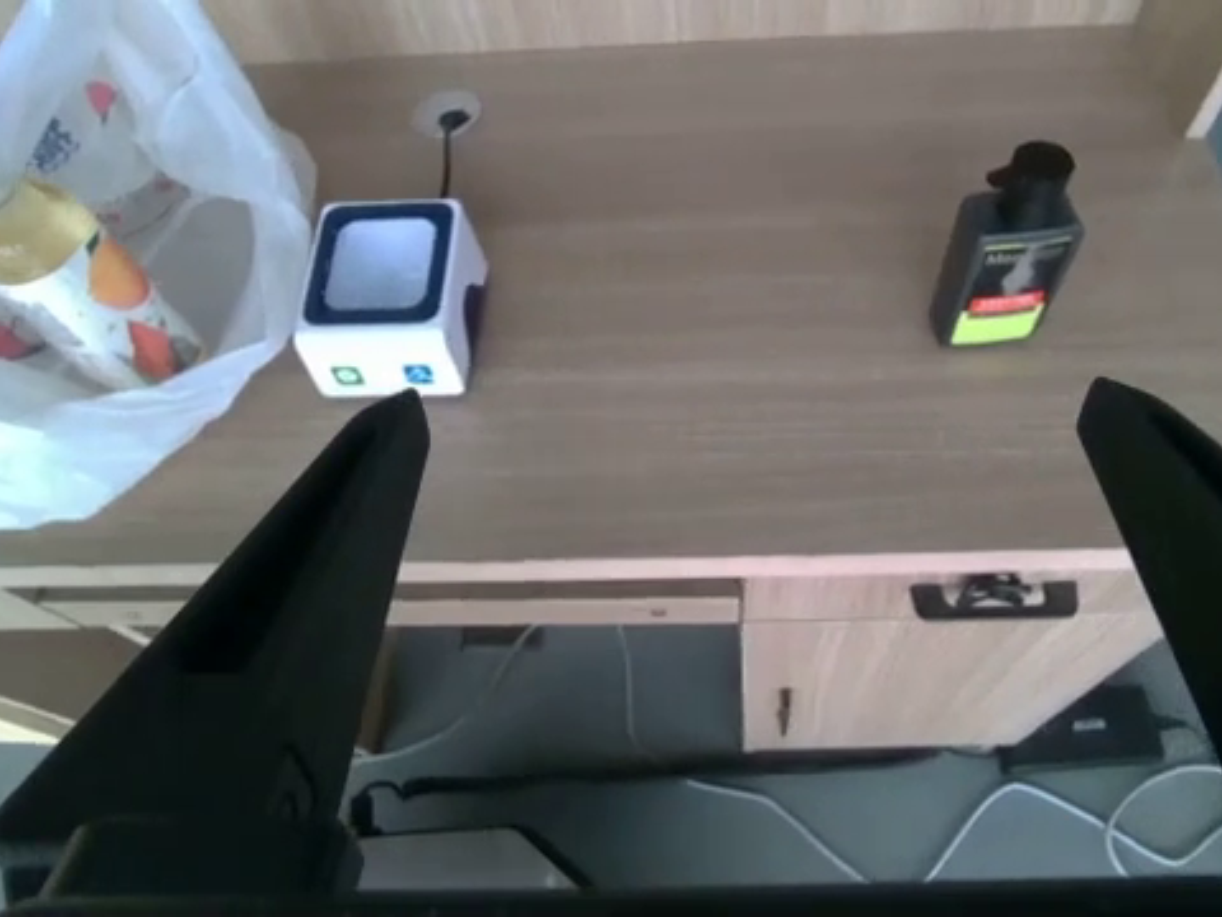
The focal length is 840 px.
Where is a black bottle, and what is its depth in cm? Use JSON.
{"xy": [1004, 255], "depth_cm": 45.0}
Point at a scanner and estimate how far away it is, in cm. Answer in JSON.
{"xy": [390, 301], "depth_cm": 49.6}
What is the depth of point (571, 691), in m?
1.133
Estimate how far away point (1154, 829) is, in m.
1.019
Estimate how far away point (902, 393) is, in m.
0.509
